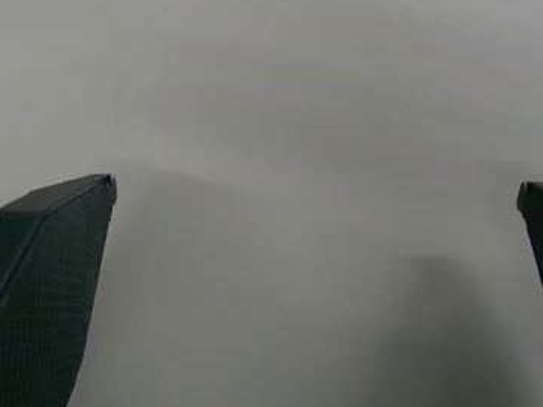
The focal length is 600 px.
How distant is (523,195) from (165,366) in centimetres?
6.2

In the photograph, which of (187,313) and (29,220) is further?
(187,313)

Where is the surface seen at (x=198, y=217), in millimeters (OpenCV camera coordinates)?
(-14, 3, 112)

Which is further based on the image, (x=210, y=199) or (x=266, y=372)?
(x=210, y=199)

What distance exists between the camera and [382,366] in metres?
0.096

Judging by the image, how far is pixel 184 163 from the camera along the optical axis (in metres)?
0.121

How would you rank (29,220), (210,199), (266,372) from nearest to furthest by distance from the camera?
(29,220)
(266,372)
(210,199)

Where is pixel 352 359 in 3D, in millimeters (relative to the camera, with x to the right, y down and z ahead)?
(13, 25, 97)

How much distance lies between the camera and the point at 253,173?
0.395 feet

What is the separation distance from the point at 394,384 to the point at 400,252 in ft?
0.081

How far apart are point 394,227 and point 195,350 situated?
1.70 inches

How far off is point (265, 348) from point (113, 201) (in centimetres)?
3.3

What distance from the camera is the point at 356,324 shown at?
10.1 centimetres

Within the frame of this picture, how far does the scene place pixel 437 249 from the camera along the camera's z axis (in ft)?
0.357

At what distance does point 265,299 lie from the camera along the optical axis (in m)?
0.103

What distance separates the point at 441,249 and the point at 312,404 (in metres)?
0.037

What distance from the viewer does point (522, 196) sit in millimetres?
96

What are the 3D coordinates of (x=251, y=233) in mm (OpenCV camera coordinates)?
(-4, 5, 111)

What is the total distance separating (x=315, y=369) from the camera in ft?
0.315

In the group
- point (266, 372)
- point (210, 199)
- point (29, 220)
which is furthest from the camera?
point (210, 199)

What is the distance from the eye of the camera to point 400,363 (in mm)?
96

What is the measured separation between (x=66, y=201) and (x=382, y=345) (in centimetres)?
5.4
